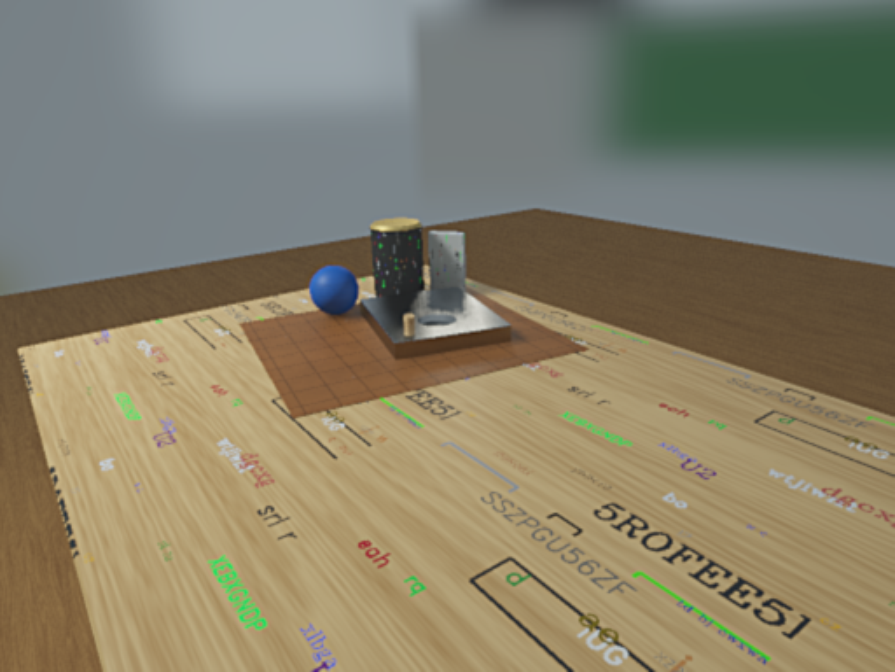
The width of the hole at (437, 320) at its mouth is 4.8 cm.
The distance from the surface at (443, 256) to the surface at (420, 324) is 19.6 cm.
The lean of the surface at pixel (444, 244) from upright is 0°.
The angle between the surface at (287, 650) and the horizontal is 0°.
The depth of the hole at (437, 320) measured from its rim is 0.9 cm.
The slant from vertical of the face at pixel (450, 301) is 90°.
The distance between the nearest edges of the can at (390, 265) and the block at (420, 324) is 1.9 cm.
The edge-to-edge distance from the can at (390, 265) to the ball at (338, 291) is 4.1 cm.
